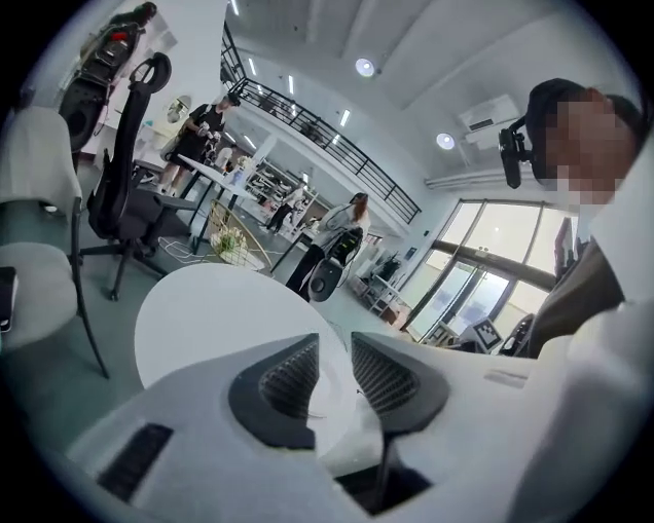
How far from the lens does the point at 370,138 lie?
418.4 cm

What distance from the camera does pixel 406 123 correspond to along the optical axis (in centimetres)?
361.0

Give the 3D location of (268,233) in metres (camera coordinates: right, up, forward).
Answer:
(-1.429, 0.680, 3.665)

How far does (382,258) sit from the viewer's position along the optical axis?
17.476ft

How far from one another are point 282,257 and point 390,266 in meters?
3.702

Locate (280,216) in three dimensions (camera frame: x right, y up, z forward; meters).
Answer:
(-1.208, 1.163, 3.830)

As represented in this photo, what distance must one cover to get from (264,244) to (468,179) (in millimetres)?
5605

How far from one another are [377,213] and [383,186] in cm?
93.9

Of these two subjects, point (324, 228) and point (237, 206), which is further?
point (237, 206)

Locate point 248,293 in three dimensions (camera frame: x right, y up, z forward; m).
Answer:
(-0.220, -0.090, 0.407)

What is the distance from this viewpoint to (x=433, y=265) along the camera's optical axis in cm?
389.6

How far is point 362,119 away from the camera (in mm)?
3858

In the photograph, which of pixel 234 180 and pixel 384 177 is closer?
pixel 234 180

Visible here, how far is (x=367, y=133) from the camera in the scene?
410.7 cm

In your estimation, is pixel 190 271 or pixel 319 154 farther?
pixel 319 154

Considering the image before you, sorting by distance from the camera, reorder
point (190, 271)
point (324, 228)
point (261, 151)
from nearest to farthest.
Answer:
point (190, 271), point (324, 228), point (261, 151)

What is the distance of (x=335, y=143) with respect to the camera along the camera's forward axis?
4.235 m

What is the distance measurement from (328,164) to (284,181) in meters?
1.394

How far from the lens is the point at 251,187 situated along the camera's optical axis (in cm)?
401.2

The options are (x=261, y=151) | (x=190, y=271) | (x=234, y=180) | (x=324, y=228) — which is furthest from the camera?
(x=261, y=151)

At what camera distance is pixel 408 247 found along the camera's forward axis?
15.552 ft

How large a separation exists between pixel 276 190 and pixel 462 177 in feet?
18.017

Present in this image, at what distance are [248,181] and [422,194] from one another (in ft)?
19.330
